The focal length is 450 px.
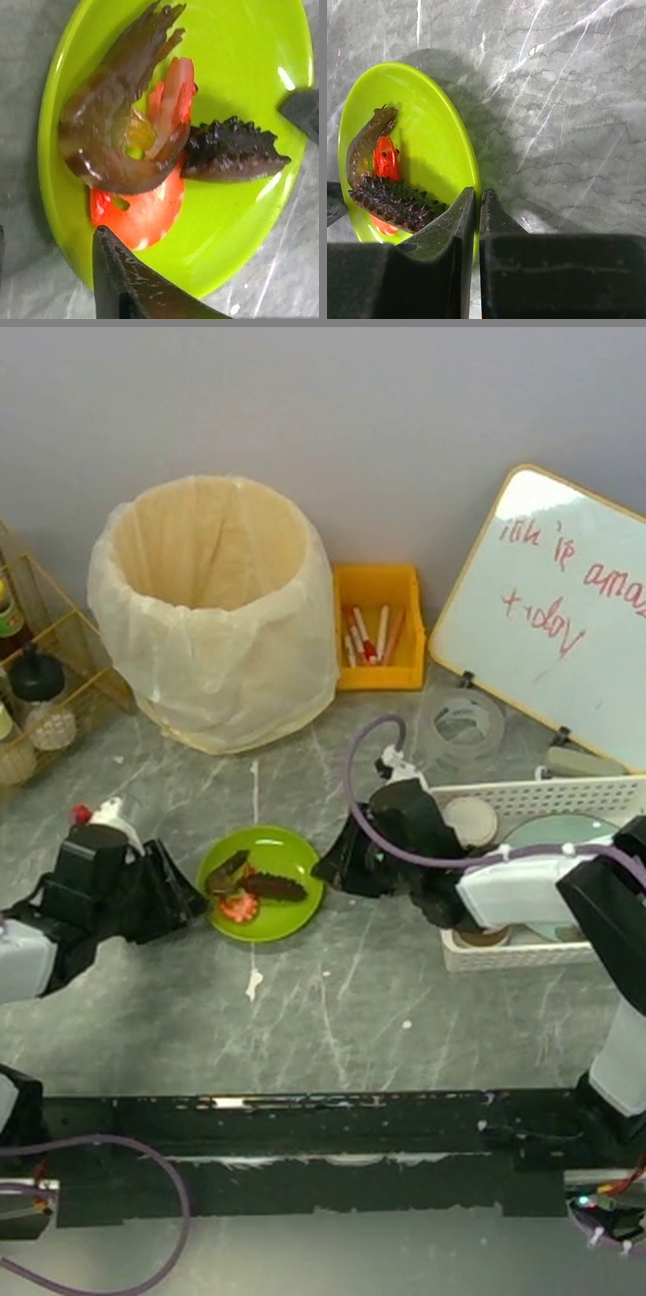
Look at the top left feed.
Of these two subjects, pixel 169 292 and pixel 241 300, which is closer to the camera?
pixel 169 292

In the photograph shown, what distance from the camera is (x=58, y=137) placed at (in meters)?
0.144

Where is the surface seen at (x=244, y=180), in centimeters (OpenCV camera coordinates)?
(3.3, 0.9, 19.3)

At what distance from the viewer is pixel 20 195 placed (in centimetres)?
14.9

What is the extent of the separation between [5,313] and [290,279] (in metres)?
0.219

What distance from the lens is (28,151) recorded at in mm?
148

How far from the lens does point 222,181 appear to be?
18.5 cm

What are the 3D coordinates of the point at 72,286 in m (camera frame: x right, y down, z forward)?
(-0.035, 0.051, 0.175)

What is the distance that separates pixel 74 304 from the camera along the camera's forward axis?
0.177 metres

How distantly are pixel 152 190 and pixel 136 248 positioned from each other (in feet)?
0.098

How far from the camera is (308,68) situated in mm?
229

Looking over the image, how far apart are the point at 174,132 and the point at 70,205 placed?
47 millimetres

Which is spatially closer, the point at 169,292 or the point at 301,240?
the point at 169,292

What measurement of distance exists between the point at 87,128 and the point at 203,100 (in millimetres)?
72

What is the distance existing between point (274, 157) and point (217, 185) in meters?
0.034

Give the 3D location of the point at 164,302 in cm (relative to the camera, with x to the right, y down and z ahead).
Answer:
(0.1, 2.7, 8.4)

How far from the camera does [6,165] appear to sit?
0.470 feet

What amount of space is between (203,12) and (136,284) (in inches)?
5.11

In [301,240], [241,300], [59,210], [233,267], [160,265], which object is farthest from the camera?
[301,240]

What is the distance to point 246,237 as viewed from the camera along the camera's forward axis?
23.0 cm

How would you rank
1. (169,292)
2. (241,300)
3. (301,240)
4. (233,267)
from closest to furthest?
1. (169,292)
2. (233,267)
3. (241,300)
4. (301,240)

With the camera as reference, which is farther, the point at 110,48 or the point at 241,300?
the point at 241,300

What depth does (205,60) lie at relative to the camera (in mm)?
198
